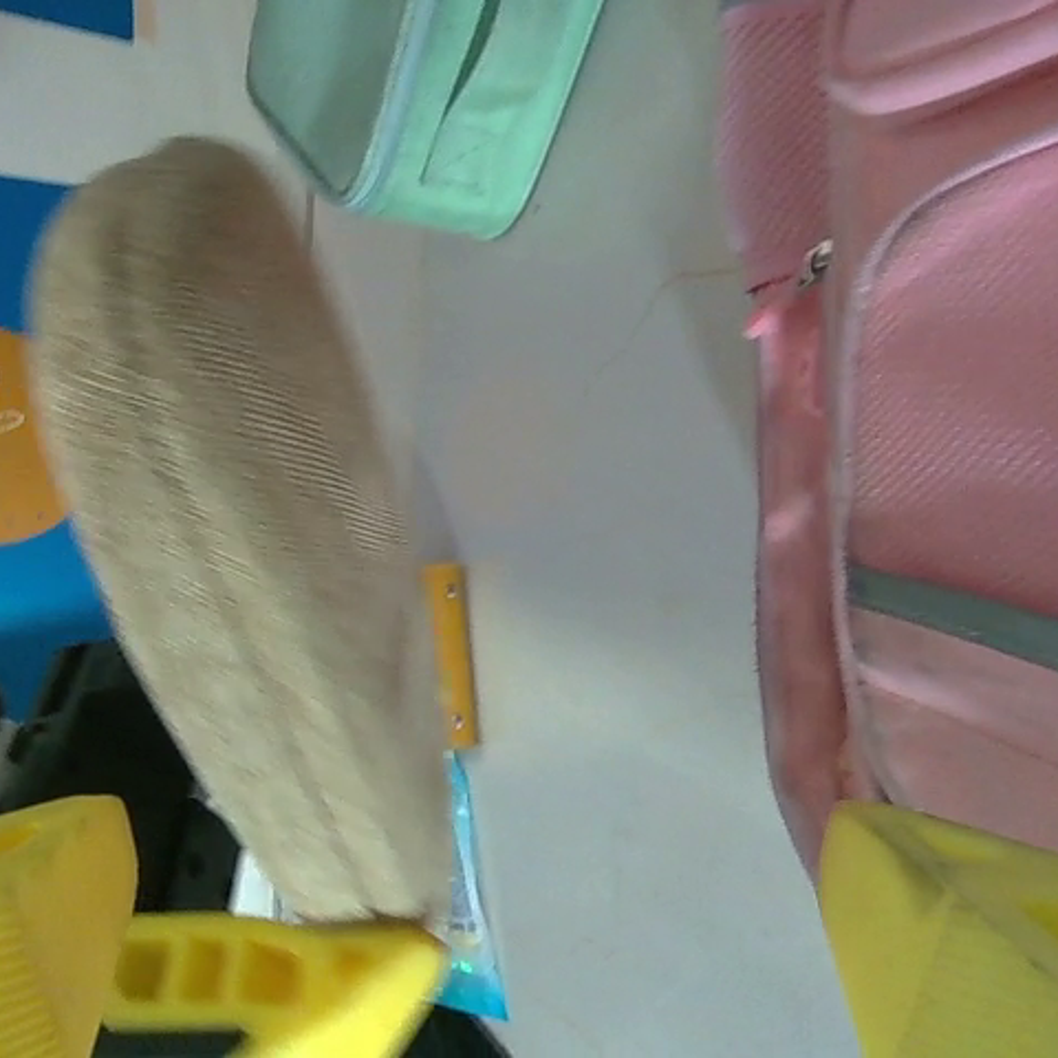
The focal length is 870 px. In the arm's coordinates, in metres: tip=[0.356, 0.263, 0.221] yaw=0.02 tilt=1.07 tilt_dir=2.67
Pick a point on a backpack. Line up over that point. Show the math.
Backpack: at (946, 170)
Going straight down, the gripper lands at: (1036, 705)
Gap right in the picture ~ -0.022 m
Gap up in the picture ~ 0.104 m
Picture right, in the arm's axes = (cos(yaw), sin(yaw)) = (cos(0.02), sin(0.02)) = (1.000, 0.020)
Picture up, in the arm's axes = (-sin(yaw), cos(yaw)) = (-0.020, 1.000)
Move = gap right * picture right + gap up * picture up = -0.022 * (1.000, 0.020) + 0.104 * (-0.020, 1.000) = (-0.024, 0.104) m
Target = tip + move = (0.356, 0.263) + (-0.024, 0.104) = (0.332, 0.367) m
Distance to move = sqrt((-0.024)**2 + 0.104**2) = 0.107 m
Lined up to begin with (within 0.02 m)? 0.107 >= 0.02, so no
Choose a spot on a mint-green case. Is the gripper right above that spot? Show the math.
Mint-green case: at (417, 109)
Going straight down, the gripper lands at: (1036, 705)
Gap right in the picture ~ -0.254 m
Gap up in the picture ~ 0.205 m
Picture right, in the arm's axes = (cos(yaw), sin(yaw)) = (cos(0.02), sin(0.02)) = (1.000, 0.020)
Picture up, in the arm's axes = (-sin(yaw), cos(yaw)) = (-0.020, 1.000)
Move = gap right * picture right + gap up * picture up = -0.254 * (1.000, 0.020) + 0.205 * (-0.020, 1.000) = (-0.258, 0.200) m
Target = tip + move = (0.356, 0.263) + (-0.258, 0.200) = (0.098, 0.463) m
Distance to move = sqrt((-0.258)**2 + 0.200**2) = 0.326 m
Lined up (within 0.02 m)? 0.326 >= 0.02, so no
